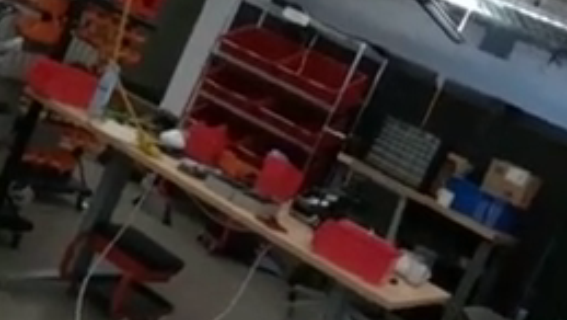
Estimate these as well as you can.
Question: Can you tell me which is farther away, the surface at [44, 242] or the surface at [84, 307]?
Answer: The surface at [44, 242].

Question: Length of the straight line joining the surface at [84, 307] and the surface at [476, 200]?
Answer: 2.47 m.

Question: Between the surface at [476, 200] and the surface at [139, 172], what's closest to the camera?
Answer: The surface at [139, 172].

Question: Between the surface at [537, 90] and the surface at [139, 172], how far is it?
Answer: 2.84 m.

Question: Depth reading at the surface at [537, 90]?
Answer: 4.76 m.

